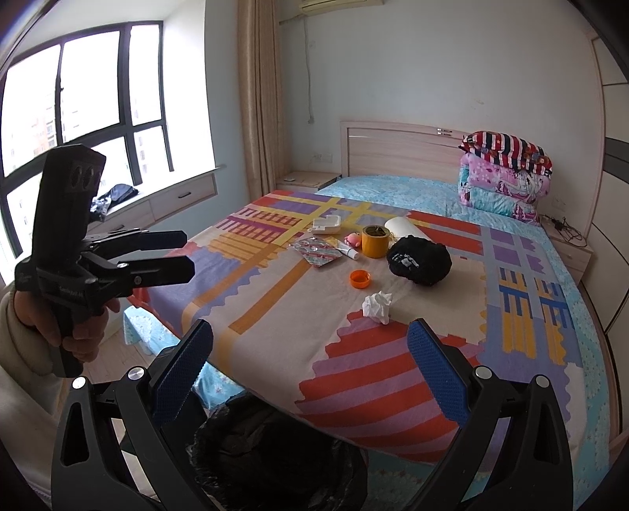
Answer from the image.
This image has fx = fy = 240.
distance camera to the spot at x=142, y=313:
0.70 m
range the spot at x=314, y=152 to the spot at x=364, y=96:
0.74 m
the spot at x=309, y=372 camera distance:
0.24 m
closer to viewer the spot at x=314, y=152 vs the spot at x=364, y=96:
The spot at x=364, y=96
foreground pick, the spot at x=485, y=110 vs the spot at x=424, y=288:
The spot at x=424, y=288
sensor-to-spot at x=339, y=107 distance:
1.84 m
